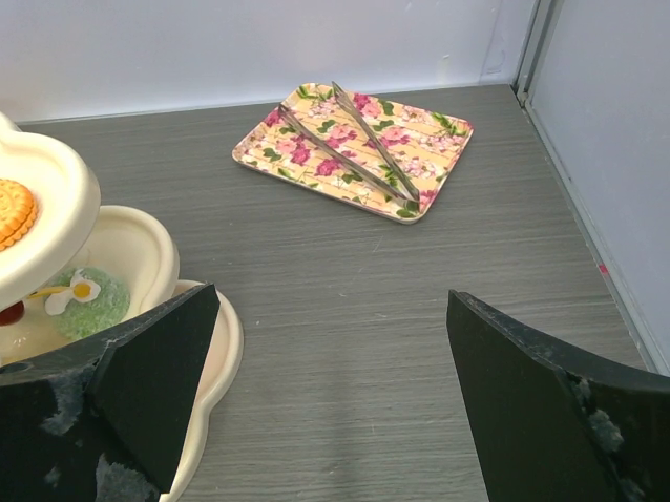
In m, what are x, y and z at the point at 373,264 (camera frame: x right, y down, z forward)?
(0.044, 0.015, 0.469)

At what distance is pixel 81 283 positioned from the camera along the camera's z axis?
11.30 inches

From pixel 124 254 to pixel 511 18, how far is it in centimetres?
63.4

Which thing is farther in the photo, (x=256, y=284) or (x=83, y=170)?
(x=256, y=284)

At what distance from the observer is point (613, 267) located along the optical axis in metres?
0.48

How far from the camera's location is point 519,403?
9.1cm

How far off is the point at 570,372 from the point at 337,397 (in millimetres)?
330

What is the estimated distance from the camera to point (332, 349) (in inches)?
16.22

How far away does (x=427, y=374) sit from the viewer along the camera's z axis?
388 millimetres

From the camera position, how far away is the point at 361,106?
0.65m

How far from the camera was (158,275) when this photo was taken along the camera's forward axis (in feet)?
1.04

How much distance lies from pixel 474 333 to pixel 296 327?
325mm

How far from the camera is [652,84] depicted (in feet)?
1.34

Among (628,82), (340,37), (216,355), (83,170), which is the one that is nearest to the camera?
(83,170)

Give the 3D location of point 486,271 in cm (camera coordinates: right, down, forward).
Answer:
(16.7, 2.2, 45.0)

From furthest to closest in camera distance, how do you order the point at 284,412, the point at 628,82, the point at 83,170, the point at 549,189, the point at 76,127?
the point at 76,127 → the point at 549,189 → the point at 628,82 → the point at 284,412 → the point at 83,170

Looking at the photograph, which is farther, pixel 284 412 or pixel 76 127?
pixel 76 127

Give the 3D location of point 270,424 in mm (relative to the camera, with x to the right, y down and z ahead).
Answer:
(-59, 158, 373)

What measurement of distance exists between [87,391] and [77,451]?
0.033 feet

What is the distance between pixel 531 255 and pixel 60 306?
1.467 feet

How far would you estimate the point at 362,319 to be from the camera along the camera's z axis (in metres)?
0.43

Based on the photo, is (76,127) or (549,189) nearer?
(549,189)

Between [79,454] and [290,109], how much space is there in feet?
2.02
